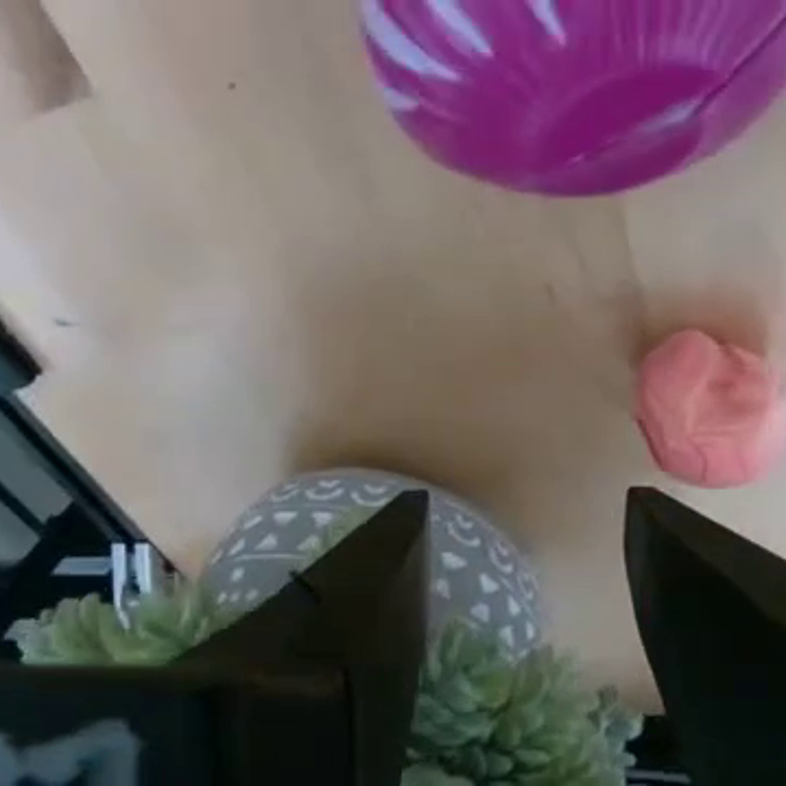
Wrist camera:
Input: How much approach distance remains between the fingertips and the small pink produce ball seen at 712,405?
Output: 35 mm.
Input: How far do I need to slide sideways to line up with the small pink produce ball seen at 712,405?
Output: 40 mm to the right.
